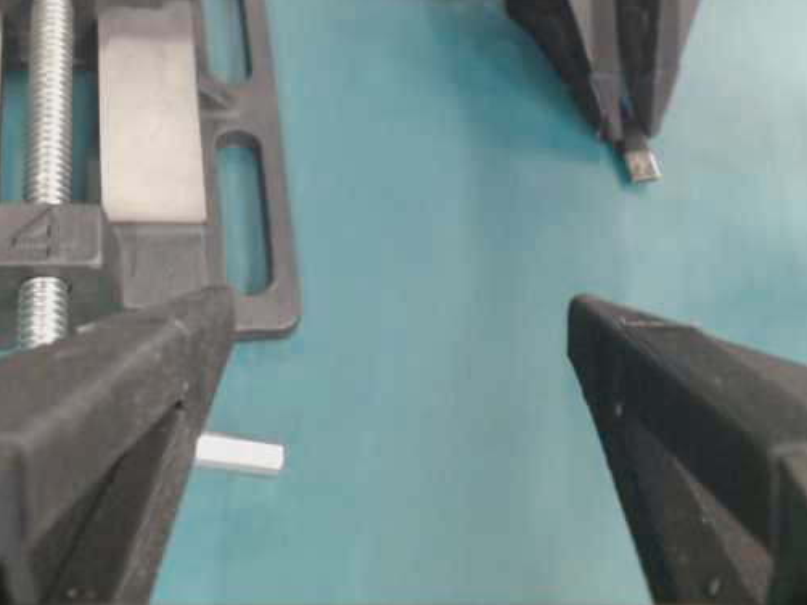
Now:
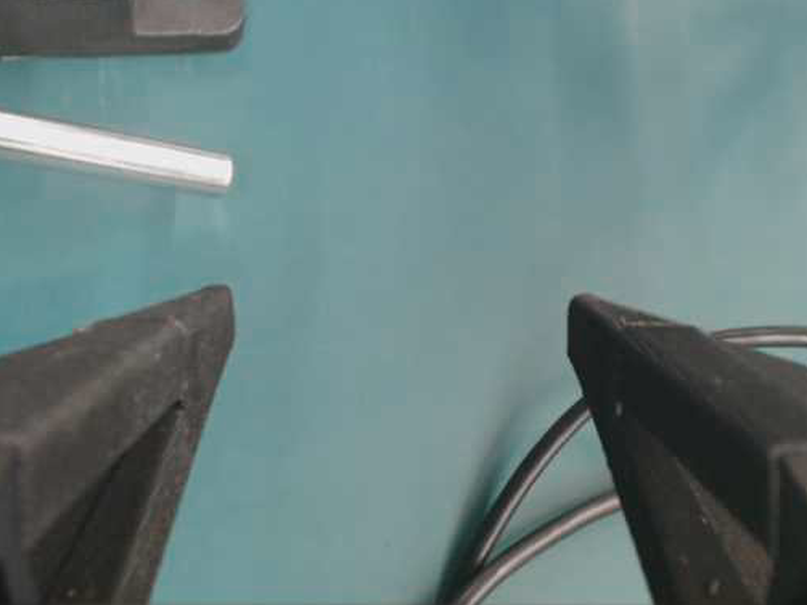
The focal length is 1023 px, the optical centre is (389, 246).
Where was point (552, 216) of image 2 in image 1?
[557, 490]
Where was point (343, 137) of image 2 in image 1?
[378, 417]
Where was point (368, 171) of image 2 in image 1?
[398, 448]
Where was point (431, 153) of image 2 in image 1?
[453, 432]
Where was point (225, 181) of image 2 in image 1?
[277, 466]
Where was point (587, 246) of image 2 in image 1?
[587, 519]
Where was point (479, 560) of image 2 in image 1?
out of view
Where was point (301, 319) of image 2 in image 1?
[334, 583]
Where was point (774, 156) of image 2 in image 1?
hidden
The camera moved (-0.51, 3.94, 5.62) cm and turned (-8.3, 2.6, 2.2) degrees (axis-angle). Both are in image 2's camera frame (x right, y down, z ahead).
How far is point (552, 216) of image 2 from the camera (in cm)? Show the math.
In image 1: (557, 490)
Lens distortion: small
Corrected for the turn = (557, 490) rotated by (8.3, -2.6, -2.2) degrees = (512, 331)
Parallax in y = 331 - 216 = 115 px
Pixels from centre = 331 - 246 = 85 px
Depth = (focal length * move down - pixels from centre * move ahead) / parallax = (1023 * 3.94 - 85 * 5.62) / 115 = (4030.62 - 477.7) / 115 = 3552.92 / 115 = 30.9 cm
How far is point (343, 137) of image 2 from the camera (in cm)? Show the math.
In image 1: (378, 417)
Lens distortion: small
Corrected for the turn = (378, 417) rotated by (8.3, -2.6, -2.2) degrees = (336, 269)
Parallax in y = 269 - 137 = 132 px
Pixels from centre = 269 - 246 = 23 px
Depth = (focal length * move down - pixels from centre * move ahead) / parallax = (1023 * 3.94 - 23 * 5.62) / 132 = (4030.62 - 129.26) / 132 = 3901.36 / 132 = 29.6 cm
